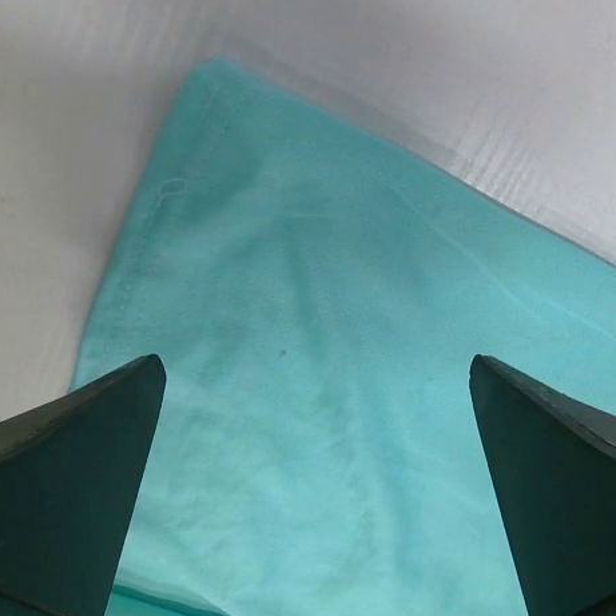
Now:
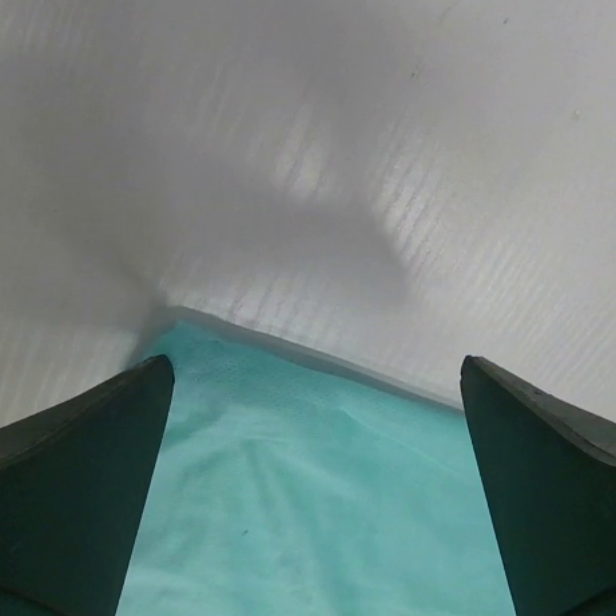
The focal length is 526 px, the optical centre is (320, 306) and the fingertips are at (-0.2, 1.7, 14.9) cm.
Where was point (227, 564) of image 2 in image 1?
[262, 390]
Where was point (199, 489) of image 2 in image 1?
[235, 283]
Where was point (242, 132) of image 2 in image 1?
out of view
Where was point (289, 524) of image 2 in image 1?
[331, 346]
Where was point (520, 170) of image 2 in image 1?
out of view
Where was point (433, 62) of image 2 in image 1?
out of view
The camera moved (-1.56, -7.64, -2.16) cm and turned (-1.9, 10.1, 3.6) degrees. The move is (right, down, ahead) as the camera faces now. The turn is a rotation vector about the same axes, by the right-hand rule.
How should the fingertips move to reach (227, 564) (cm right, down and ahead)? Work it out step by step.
Match in image 1: (262, 390)
Lens distortion: small
Without the rotation = (262, 390) rotated by (1.9, -10.1, -3.6) degrees = (171, 381)
Parallax in y = 381 - 564 = -183 px
Pixels from centre = 381 - 306 = 75 px
Depth = (focal length * move down - pixels from centre * move ahead) / parallax = (526 * (-7.64) - 75 * (-2.16)) / (-183) = (-4018.64 - (-162)) / (-183) = -3856.64 / (-183) = 21.1 cm
Right of the camera = (x - centre x) * depth / focal length = (227 - 320) * 21.1 / 526 = -3.7 cm
Down from the camera = (y - centre y) * depth / focal length = (564 - 306) * 21.1 / 526 = 10.3 cm
Offset = (right, down, depth) - fingertips = (-3.7, 10.3, 21.1) - (-0.2, 1.7, 14.9) = (-3.5, 8.6, 6.2) cm
Is that point where the fingertips would close? no
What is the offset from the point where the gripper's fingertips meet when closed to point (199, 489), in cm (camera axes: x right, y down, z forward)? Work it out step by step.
Match in image 1: (235, 283)
Lens distortion: small
Without the rotation = (235, 283) rotated by (1.9, -10.1, -3.6) degrees = (134, 273)
Parallax in y = 273 - 489 = -216 px
Pixels from centre = 273 - 306 = -33 px
Depth = (focal length * move down - pixels from centre * move ahead) / parallax = (526 * (-7.64) - (-33) * (-2.16)) / (-216) = (-4018.64 - 71.28) / (-216) = -4089.92 / (-216) = 18.9 cm
Right of the camera = (x - centre x) * depth / focal length = (199 - 320) * 18.9 / 526 = -4.3 cm
Down from the camera = (y - centre y) * depth / focal length = (489 - 306) * 18.9 / 526 = 6.6 cm
Offset = (right, down, depth) - fingertips = (-4.3, 6.6, 18.9) - (-0.2, 1.7, 14.9) = (-4.1, 4.9, 4.0) cm
Is that point where the fingertips would close? no
